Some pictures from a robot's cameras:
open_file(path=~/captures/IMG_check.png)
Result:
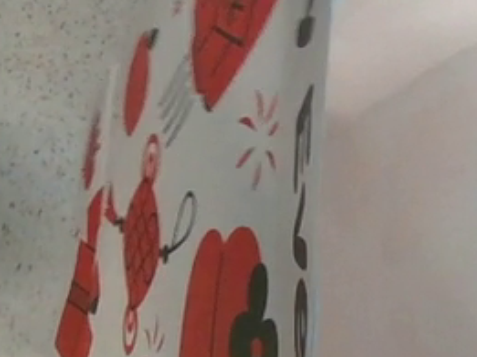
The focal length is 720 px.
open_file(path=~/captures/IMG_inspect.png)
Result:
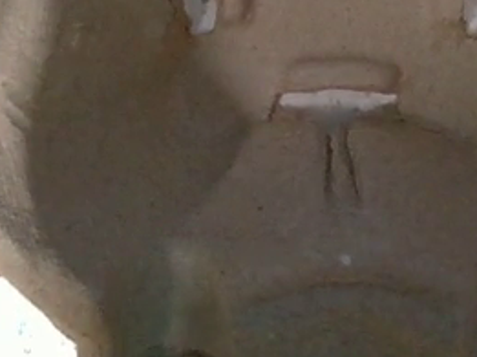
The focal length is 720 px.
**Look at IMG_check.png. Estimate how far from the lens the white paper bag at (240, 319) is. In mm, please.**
About 131 mm from the camera.

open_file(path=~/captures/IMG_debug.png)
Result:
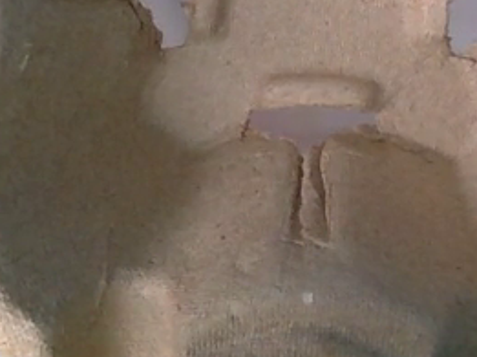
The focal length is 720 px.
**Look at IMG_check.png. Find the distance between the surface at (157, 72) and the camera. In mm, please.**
194 mm.

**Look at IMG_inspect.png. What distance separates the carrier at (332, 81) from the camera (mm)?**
Depth: 124 mm.

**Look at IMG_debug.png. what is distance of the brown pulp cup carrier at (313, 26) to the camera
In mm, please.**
I'd say 115 mm.

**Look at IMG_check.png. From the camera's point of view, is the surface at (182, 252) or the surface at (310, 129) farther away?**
The surface at (182, 252) sits farther back.

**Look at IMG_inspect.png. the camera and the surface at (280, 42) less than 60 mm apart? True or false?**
false

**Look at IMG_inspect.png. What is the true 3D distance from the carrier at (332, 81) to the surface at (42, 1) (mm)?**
Roughly 55 mm.

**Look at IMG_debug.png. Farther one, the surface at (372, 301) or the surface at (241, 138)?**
Farther: the surface at (241, 138)

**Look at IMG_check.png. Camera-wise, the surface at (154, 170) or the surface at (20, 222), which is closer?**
Going with the surface at (154, 170).

